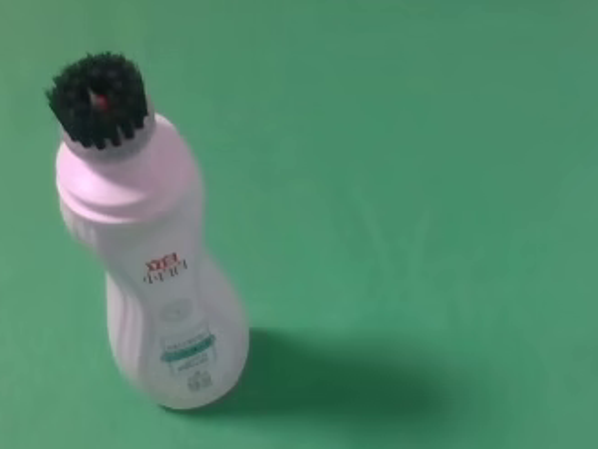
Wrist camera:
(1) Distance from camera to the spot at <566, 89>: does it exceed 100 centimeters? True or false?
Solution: False
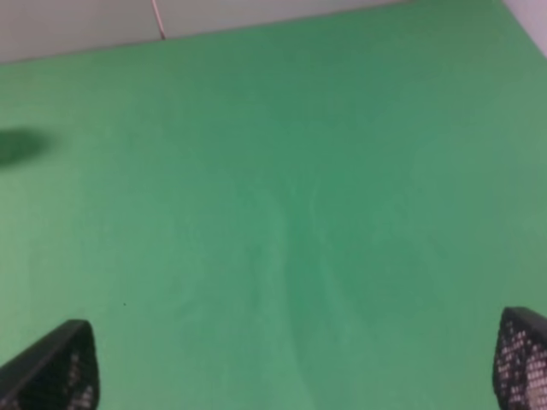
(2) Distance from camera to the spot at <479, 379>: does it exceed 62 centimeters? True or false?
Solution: False
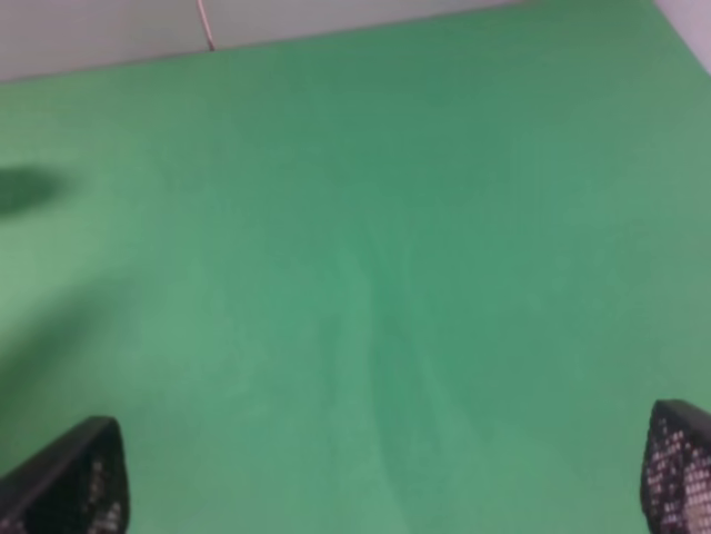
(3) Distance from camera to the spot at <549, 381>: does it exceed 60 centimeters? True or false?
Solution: False
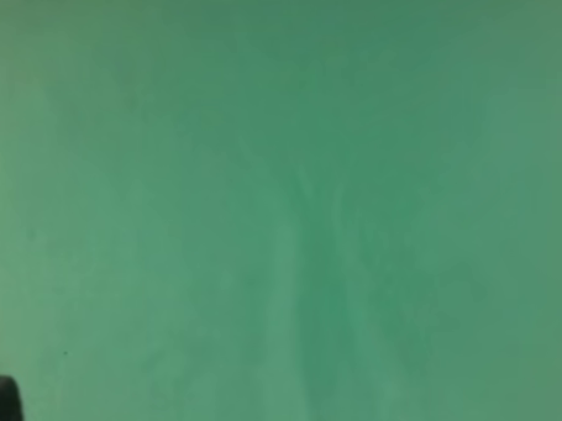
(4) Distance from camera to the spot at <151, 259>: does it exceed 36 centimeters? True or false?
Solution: True
